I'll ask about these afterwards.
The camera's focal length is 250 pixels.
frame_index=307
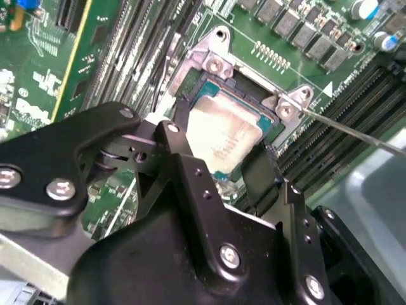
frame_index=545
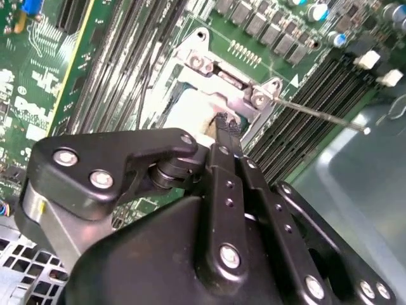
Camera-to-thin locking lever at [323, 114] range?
11.9 centimeters
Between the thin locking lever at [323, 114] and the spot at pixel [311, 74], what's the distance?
5.2 centimeters
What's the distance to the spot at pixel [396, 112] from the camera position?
15.0 centimeters
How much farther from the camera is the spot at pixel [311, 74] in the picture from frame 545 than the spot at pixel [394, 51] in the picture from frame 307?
4.0 centimeters
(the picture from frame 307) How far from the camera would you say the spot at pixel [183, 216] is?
7.3 centimeters
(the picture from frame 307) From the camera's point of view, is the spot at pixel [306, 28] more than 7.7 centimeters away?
yes
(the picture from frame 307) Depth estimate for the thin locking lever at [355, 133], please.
14.6 centimeters
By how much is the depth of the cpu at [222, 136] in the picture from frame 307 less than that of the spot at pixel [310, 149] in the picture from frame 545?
3.7 centimeters
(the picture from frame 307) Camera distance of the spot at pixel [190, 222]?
6.9 centimeters
